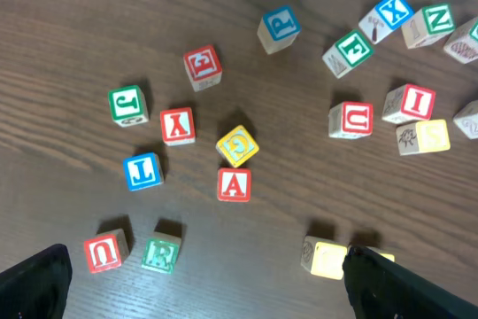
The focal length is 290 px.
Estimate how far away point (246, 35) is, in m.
0.310
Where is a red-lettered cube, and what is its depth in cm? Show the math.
Position in the image: (178, 124)
Opposite edges: (175, 109), (180, 144)
Size in pixels = √((180 - 175)² + (144 - 109)²) = 35 px
Actual size ≈ 3.3 cm
Distance from the camera = focal length × actual size / size in pixels = 290 × 3.3 / 35 = 27.3 cm
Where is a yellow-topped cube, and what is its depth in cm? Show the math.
Position in the image: (236, 146)
Opposite edges: (224, 157), (251, 135)
Size in pixels = √((251 - 224)² + (157 - 135)²) = 35 px
Actual size ≈ 3.3 cm
Distance from the camera = focal length × actual size / size in pixels = 290 × 3.3 / 35 = 27.3 cm
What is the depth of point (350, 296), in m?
0.090
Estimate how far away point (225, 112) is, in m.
0.304
